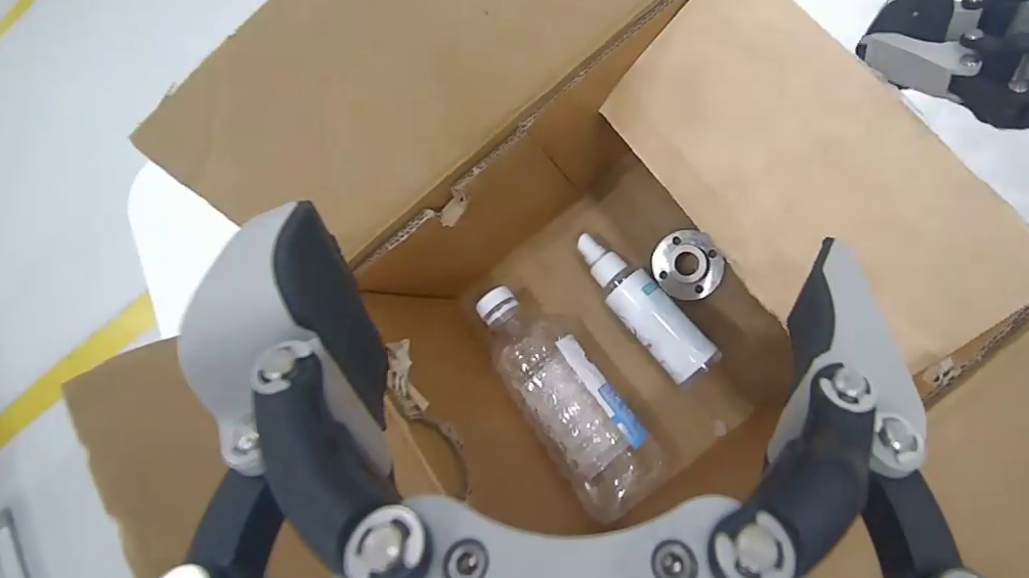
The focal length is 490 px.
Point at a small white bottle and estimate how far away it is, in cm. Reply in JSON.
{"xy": [649, 319], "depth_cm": 36.2}
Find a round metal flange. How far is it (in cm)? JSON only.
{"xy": [688, 266], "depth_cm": 38.2}
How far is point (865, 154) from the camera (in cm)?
24.3
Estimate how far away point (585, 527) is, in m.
0.340
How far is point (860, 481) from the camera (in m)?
0.069
